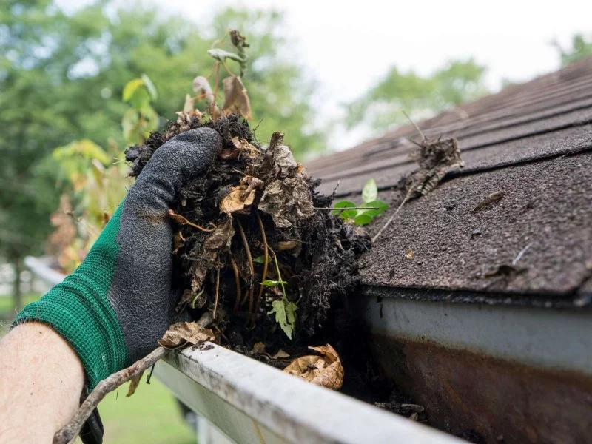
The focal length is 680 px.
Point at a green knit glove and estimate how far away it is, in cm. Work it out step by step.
Position in the image: (126, 268)
Opposite edges: (89, 388), (200, 128)
Size in pixels = sqrt((200 - 89)^2 + (388 - 128)^2) = 283 px
Real size: about 16.8 cm
Depth = focal length * real size / size in pixels = 680 * 16.8 / 283 = 40.4 cm
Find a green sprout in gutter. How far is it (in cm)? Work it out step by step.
Position in the image: (367, 206)
Opposite edges: (340, 217), (377, 198)
Size in pixels = sqrt((377 - 340)^2 + (217 - 198)^2) = 42 px
Real size: about 3.0 cm
Depth = focal length * real size / size in pixels = 680 * 3.0 / 42 = 48.6 cm
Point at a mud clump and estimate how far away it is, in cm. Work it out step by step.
Position in the image: (257, 244)
Opposite edges: (190, 120), (310, 342)
Size in pixels = sqrt((310 - 190)^2 + (342 - 120)^2) = 252 px
Real size: about 15.3 cm
Depth = focal length * real size / size in pixels = 680 * 15.3 / 252 = 41.3 cm
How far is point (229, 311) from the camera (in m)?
0.421
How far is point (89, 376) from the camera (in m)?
0.384
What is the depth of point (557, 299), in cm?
27.8
